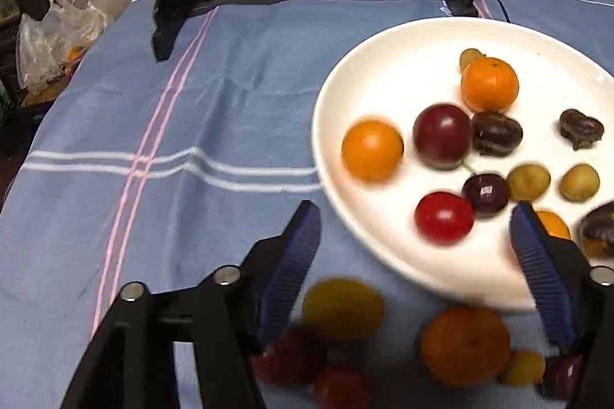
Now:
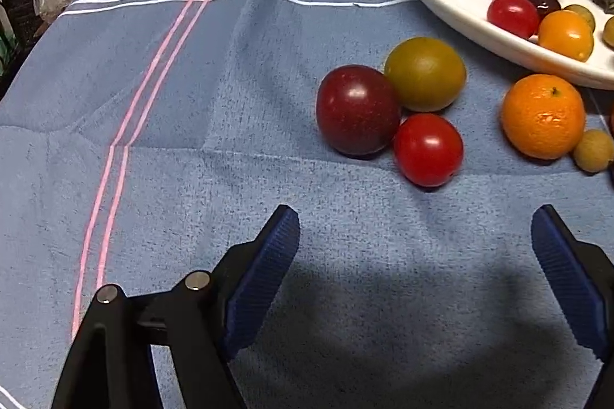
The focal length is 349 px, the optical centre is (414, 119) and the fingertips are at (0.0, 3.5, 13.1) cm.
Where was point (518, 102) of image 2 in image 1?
[437, 345]
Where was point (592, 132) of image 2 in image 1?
[522, 353]
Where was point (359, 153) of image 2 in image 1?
[286, 386]
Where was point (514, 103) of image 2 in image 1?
[433, 346]
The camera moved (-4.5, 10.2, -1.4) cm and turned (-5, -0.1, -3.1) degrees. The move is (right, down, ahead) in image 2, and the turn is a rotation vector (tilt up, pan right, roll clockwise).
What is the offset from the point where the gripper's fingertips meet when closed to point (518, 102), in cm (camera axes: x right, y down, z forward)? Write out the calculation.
Match in image 1: (437, 345)
Lens distortion: too large to triangulate
Estimated depth ~ 15.8 cm
Right of the camera = (x - centre x) * depth / focal length = (518 - 414) * 15.8 / 349 = 4.7 cm
Down from the camera = (y - centre y) * depth / focal length = (102 - 119) * 15.8 / 349 = -0.8 cm
Offset = (right, down, depth) - fingertips = (4.7, -0.8, 15.8) - (0.0, 3.5, 13.1) = (4.7, -4.3, 2.7) cm
Is that point where the fingertips would close? no
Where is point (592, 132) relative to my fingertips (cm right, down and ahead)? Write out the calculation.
Match in image 1: (522, 353)
Lens distortion: too large to triangulate
Estimated depth ~ 16.2 cm
Right of the camera ~ 9.1 cm
Down from the camera ~ 0.6 cm
Offset = (right, down, depth) - fingertips = (9.1, 0.6, 16.2) - (0.0, 3.5, 13.1) = (9.1, -2.9, 3.1) cm
Is that point where the fingertips would close? no
